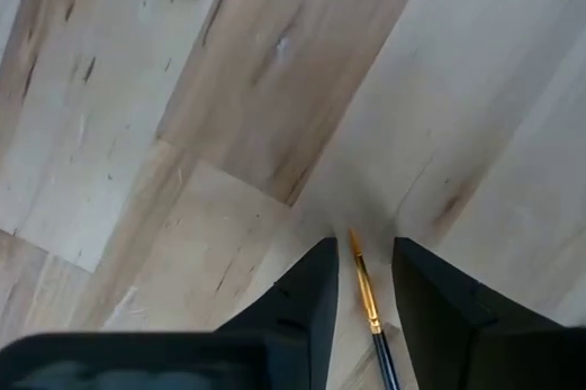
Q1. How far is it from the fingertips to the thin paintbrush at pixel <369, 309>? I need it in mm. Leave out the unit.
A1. 20

